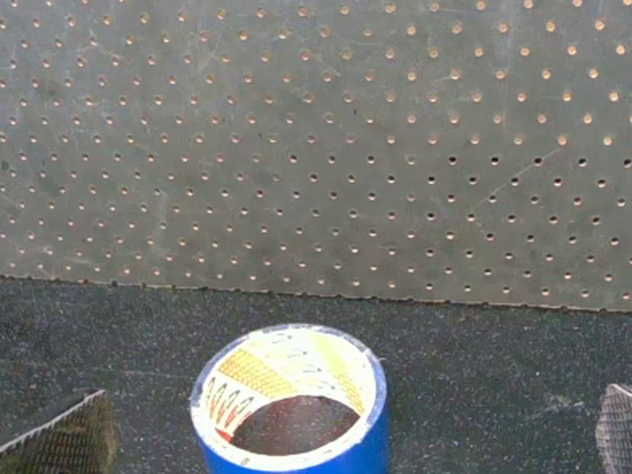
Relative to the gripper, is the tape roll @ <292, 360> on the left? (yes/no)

yes

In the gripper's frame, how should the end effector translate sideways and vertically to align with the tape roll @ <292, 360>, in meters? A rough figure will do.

0.04 m left; 0.12 m down

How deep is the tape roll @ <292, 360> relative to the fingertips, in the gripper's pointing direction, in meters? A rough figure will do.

approximately 0.15 m

